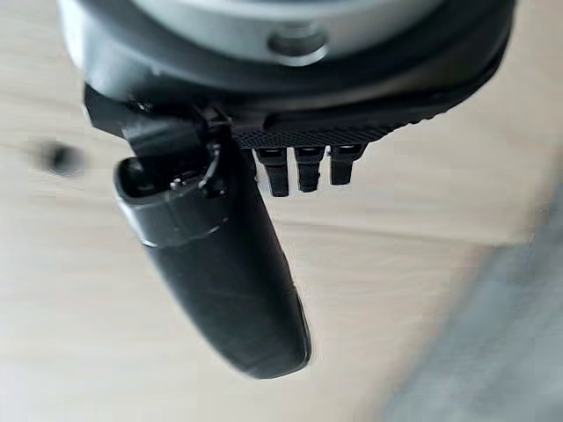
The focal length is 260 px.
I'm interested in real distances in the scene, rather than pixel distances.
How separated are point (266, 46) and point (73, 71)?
26.3 centimetres

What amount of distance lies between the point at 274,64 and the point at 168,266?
5.0cm

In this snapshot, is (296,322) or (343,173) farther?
(343,173)

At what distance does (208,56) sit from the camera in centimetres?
4.5

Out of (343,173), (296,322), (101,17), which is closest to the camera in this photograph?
(101,17)

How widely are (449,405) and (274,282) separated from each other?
0.873 meters

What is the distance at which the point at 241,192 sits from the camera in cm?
6.4

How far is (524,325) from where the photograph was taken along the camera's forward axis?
56.7 cm

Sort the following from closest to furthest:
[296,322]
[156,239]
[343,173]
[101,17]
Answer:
[101,17] → [156,239] → [296,322] → [343,173]

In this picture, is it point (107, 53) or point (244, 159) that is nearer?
point (107, 53)

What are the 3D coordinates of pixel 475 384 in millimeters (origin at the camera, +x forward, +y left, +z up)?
(633, -466, -393)

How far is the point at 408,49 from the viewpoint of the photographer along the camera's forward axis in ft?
0.151

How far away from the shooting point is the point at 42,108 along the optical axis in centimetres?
22.4

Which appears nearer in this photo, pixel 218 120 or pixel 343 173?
pixel 218 120

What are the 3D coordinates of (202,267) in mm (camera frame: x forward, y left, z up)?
(65, 19, -12)

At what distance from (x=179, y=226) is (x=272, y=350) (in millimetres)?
51

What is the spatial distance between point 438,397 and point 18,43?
3.315ft

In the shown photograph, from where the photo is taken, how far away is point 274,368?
89 millimetres

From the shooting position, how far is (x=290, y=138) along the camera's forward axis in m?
0.072

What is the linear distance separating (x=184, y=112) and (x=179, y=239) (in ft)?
0.089

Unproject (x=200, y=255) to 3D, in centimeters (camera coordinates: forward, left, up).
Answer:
(6.3, 1.9, -0.8)

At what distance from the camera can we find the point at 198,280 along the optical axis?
6.7 cm

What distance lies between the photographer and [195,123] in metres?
0.055
